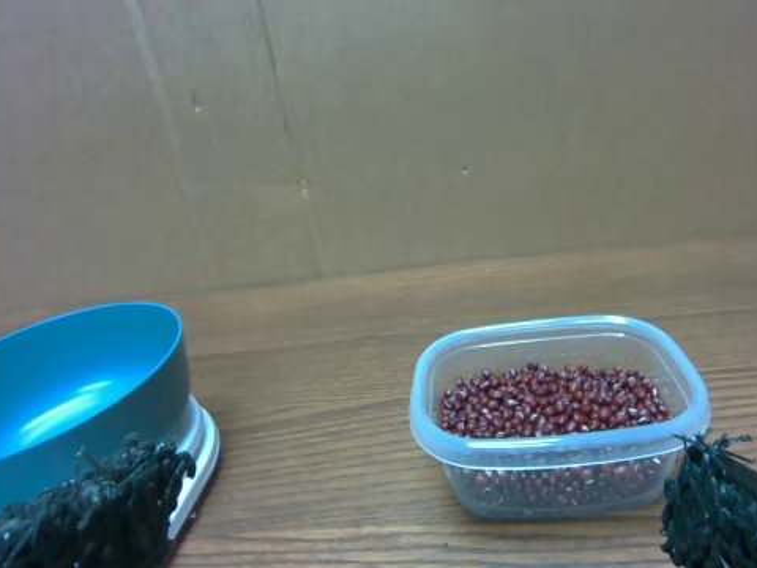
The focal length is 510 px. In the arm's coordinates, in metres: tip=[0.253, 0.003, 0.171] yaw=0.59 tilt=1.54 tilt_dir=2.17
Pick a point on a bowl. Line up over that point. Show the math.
Bowl: at (552, 475)
Spot straight below the gripper: below the picture
Gap right in the picture ≈ 0.043 m
Gap up in the picture ≈ 0.117 m
Picture right, in the arm's axes = (cos(yaw), sin(yaw)) = (cos(0.59), sin(0.59)) = (0.831, 0.556)
Picture up, in the arm's axes = (-sin(yaw), cos(yaw)) = (-0.556, 0.831)
Move = gap right × picture right + gap up × picture up = 0.043 × (0.831, 0.556) + 0.117 × (-0.556, 0.831) = (-0.029, 0.121) m
New position = tip + move = (0.253, 0.003) + (-0.029, 0.121) = (0.224, 0.124) m
Distance to move = √((-0.029)² + 0.121²) = 0.124 m
Lined up to begin with (within 0.02 m)? 0.124 ≥ 0.02, so no
